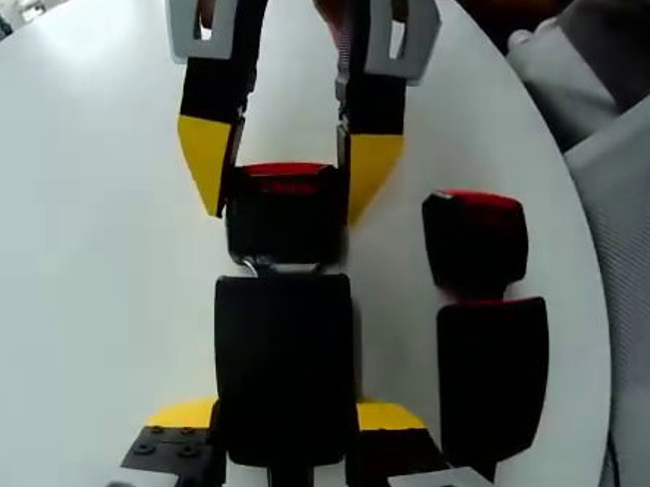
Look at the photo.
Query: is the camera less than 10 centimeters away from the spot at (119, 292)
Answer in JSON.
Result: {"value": false}
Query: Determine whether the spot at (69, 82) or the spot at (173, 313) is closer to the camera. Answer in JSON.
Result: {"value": "spot at (173, 313)"}
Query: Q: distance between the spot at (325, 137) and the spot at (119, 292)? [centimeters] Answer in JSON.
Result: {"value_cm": 14.0}
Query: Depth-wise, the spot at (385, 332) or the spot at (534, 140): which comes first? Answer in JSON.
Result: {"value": "spot at (385, 332)"}
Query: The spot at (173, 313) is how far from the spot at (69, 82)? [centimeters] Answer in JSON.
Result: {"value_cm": 25.1}
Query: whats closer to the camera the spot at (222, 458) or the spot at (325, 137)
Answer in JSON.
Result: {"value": "spot at (222, 458)"}
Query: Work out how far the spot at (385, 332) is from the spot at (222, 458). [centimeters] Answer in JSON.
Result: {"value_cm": 8.7}
